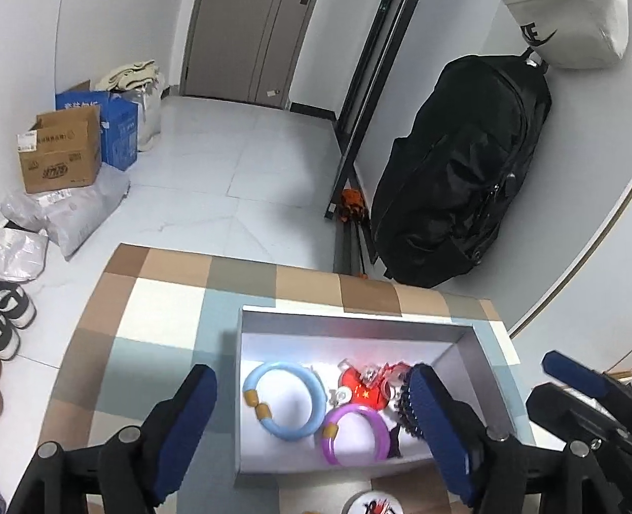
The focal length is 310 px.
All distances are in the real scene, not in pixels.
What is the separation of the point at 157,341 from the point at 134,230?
0.821 meters

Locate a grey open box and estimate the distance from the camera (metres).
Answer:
(470, 353), 0.219 metres

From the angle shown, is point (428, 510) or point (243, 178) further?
point (243, 178)

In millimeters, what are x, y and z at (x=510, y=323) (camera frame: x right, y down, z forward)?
(317, 100, 430)

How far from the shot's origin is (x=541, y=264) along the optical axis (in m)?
0.387

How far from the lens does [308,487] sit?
0.158 meters

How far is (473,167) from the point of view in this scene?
0.401m

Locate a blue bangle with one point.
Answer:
[285,406]

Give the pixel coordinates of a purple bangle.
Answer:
(356, 434)

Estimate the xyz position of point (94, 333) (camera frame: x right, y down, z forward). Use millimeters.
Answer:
(-171, 54, 190)

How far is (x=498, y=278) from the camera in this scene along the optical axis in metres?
0.477

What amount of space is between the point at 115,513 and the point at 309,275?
275 mm

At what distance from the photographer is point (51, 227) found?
65.6 centimetres

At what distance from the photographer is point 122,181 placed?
930 millimetres

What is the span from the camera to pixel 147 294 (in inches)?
9.23

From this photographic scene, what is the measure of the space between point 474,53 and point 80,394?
95.3 cm

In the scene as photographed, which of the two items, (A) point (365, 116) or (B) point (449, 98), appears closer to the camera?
(B) point (449, 98)

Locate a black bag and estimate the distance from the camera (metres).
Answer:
[459,170], 0.417 metres

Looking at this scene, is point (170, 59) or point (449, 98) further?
point (170, 59)

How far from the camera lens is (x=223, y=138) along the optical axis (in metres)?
1.534

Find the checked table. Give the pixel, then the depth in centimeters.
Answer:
(150, 353), 19.8 centimeters

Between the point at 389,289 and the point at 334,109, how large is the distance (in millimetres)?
2257
